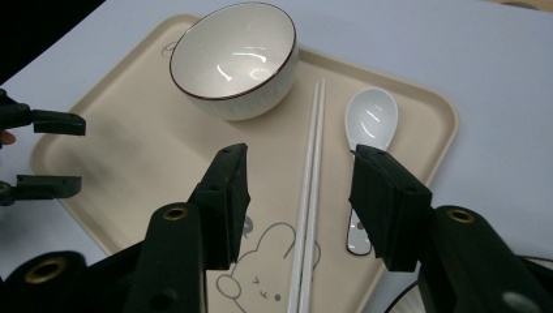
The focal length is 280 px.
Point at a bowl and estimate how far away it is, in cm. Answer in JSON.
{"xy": [232, 65], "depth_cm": 29.2}
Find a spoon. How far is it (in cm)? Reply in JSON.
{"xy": [371, 111], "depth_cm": 23.8}
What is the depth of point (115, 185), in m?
0.286
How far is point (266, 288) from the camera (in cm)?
20.7
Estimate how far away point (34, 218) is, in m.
0.289
